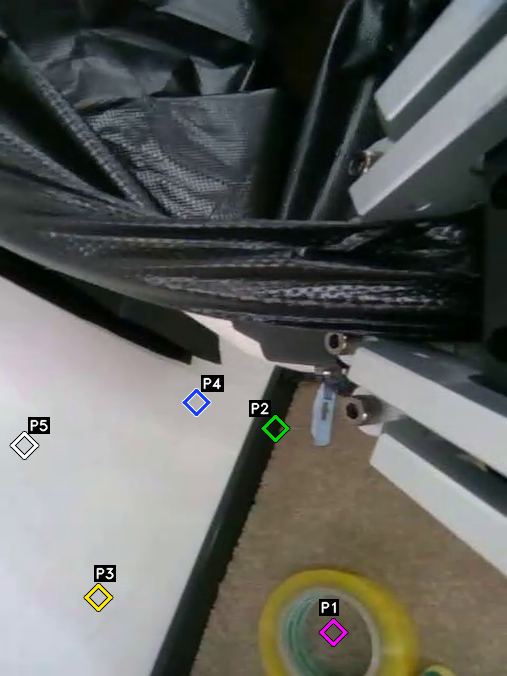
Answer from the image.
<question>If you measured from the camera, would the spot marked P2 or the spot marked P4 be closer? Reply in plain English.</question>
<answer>Depth-wise, of the spot marked P2 and the spot marked P4, the nearer is the spot marked P4.</answer>
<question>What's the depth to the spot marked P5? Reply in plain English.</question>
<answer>From where the picture was taken, the spot marked P5 is about 0.309 m away.</answer>
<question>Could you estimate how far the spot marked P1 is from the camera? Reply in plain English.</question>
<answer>In this image, the depth of the spot marked P1 is roughly 0.383 m.</answer>
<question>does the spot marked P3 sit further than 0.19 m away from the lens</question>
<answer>yes</answer>
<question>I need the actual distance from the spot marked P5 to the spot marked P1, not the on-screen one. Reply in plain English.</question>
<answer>The spot marked P5 and the spot marked P1 are 0.333 m apart.</answer>
